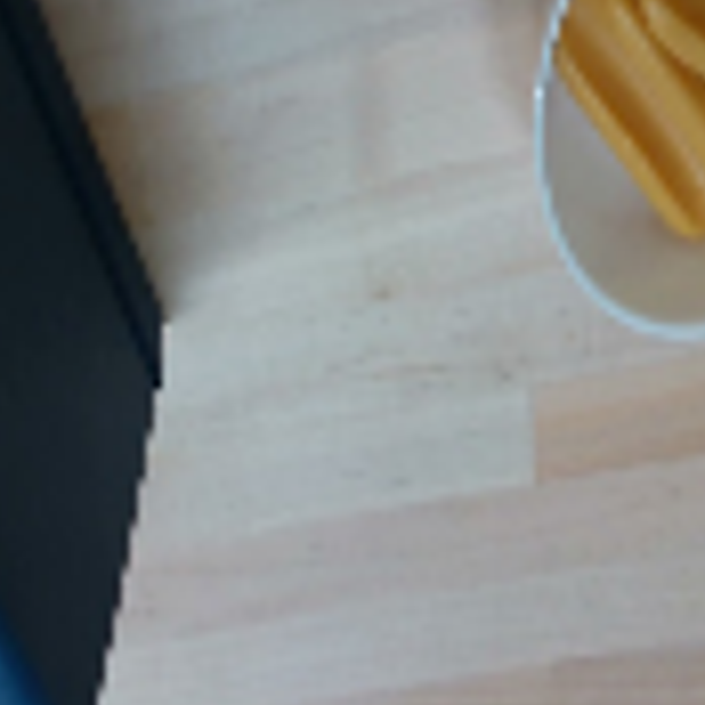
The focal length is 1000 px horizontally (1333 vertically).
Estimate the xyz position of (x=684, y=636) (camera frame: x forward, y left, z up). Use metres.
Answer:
(0.450, -0.145, -0.092)

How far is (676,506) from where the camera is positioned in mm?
423

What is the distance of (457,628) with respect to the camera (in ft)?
1.466

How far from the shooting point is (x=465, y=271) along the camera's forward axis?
38.5 cm

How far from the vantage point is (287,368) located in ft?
1.307

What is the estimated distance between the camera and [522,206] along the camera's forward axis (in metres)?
0.377

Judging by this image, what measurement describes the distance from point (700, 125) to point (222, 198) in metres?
0.170

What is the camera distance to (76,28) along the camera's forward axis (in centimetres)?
34.8

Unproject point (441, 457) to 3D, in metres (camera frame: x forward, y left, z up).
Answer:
(0.414, -0.037, -0.032)

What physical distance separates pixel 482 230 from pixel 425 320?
35mm

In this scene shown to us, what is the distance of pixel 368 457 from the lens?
41.4 cm

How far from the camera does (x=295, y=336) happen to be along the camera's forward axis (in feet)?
1.291

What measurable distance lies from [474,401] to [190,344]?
4.52 inches

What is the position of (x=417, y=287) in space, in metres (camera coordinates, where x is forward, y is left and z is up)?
(0.387, -0.025, 0.019)

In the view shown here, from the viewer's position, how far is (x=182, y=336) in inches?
15.40

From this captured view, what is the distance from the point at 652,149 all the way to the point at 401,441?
131 mm

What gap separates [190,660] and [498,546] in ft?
0.464
